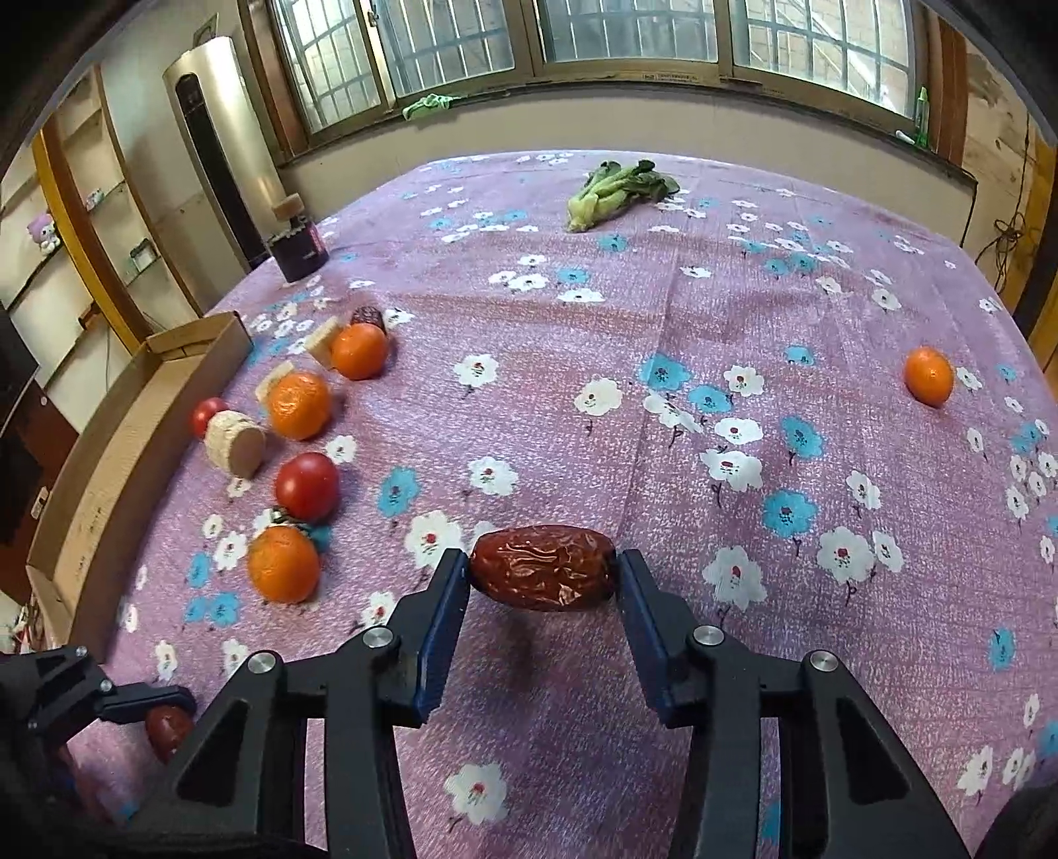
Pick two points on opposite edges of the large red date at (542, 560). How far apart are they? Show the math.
True size: about 2.4 cm
Opposite edges: (542, 525), (542, 610)
Apparent size = 610 - 525 = 85 px
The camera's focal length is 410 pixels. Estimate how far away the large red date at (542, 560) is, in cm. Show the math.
Distance = focal length * true size / apparent size = 410 * 2.4 / 85 = 11.6 cm
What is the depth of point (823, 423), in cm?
15.5
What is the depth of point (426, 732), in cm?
10.8
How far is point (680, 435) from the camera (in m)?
0.15
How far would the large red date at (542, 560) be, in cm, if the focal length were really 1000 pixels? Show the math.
Distance = focal length * true size / apparent size = 1000 * 2.4 / 85 = 28.2 cm
